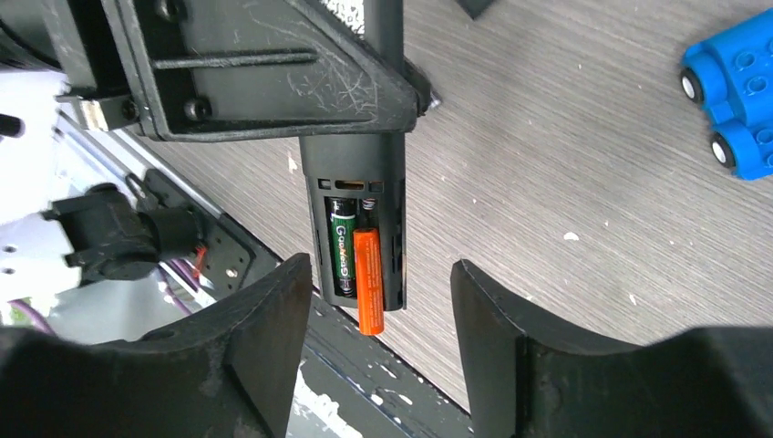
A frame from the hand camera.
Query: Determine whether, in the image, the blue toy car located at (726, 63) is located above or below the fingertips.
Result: Above.
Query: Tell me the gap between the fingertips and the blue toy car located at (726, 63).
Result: 24.8 cm.
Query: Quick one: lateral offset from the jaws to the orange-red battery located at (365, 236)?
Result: 0.6 cm left.
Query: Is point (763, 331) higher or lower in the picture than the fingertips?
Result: Lower.
